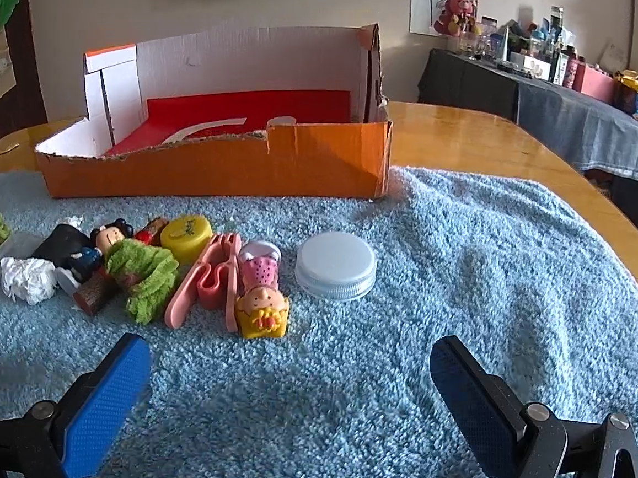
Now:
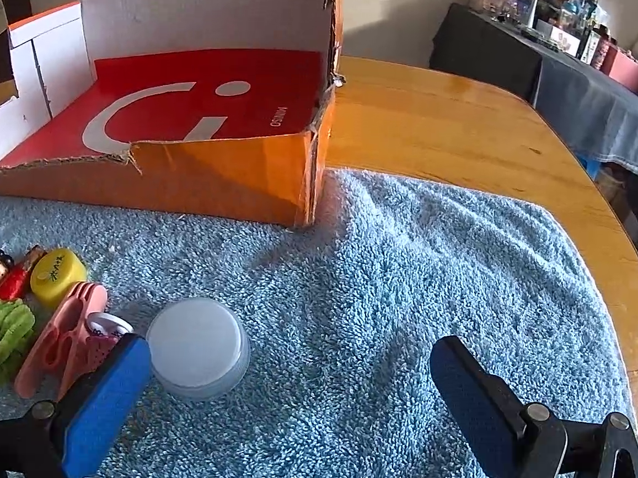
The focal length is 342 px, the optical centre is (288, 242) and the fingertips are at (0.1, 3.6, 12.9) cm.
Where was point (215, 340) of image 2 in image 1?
[355, 252]
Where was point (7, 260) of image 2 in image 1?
[127, 228]
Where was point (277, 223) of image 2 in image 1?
[360, 196]
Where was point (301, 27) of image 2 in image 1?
[335, 70]
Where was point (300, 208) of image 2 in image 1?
[379, 181]
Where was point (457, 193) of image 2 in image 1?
[475, 176]
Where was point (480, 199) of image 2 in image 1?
[492, 179]
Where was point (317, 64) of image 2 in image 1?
[348, 100]
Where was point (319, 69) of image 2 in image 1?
[350, 104]
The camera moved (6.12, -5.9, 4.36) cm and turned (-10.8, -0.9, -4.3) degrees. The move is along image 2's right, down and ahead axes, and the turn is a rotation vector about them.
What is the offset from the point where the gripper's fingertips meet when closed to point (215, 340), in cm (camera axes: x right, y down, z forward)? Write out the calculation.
Same point in image 1: (355, 252)
Lens distortion: small
Corrected for the turn = (355, 252) rotated by (10.8, 0.9, 4.3) degrees = (363, 192)
Disparity in x = 363 - 215 = 148 px
Pixels from centre = 363 - 288 = 75 px
Depth = (focal length * move right - pixels from centre * move ahead) / disparity = (342 * 6.12 - 75 * 4.36) / 148 = (2093.04 - 327) / 148 = 1766.04 / 148 = 11.9 cm
Right of the camera ~ -2.7 cm
Down from the camera ~ 3.6 cm
Offset = (right, down, depth) - fingertips = (-2.7, 3.6, 11.9) - (0.1, 3.6, 12.9) = (-2.8, 0.0, -1.0) cm
Would closing now pinch that exact spot? maybe
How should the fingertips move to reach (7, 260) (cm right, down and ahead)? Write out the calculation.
Same point in image 1: (127, 228)
Lens distortion: too large to triangulate
Depth by eye ~ 13.5 cm
Right of the camera ~ -14.9 cm
Down from the camera ~ 0.9 cm
Offset = (right, down, depth) - fingertips = (-14.9, 0.9, 13.5) - (0.1, 3.6, 12.9) = (-15.0, -2.7, 0.6) cm
Would closing now pinch that exact spot? no
